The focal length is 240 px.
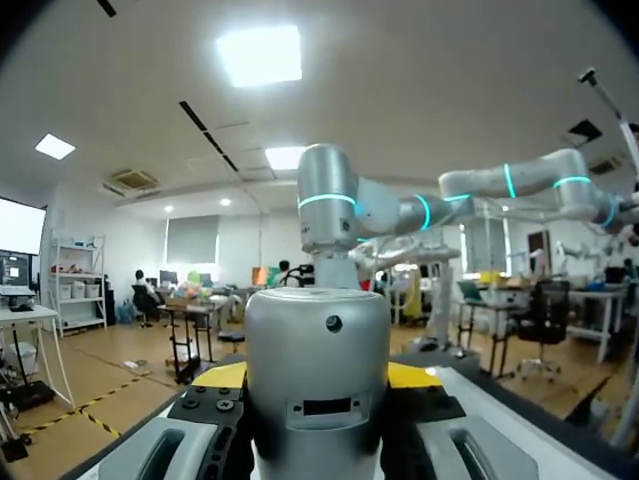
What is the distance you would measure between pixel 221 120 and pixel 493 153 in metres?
3.541

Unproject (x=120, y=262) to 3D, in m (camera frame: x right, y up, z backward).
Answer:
(-4.110, -0.352, -3.748)

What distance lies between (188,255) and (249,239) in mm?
1414

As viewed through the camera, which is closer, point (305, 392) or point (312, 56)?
point (305, 392)

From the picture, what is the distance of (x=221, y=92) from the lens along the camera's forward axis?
179.8 centimetres

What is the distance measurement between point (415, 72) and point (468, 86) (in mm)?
547

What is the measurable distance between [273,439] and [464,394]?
0.471 m

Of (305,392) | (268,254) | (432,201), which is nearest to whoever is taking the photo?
(305,392)

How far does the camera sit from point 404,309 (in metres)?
3.894

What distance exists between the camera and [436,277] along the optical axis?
213.5 centimetres

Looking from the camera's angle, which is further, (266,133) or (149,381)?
(266,133)

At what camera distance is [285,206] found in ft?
15.970

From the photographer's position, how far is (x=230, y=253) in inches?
180.08

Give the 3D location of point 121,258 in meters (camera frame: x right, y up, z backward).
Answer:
(-4.109, -0.284, -3.790)

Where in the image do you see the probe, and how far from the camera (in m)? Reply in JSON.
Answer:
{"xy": [318, 378], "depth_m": 0.063}

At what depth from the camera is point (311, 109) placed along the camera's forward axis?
2.214 meters

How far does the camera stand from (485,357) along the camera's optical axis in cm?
201.2

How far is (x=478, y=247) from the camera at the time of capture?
4.161 metres
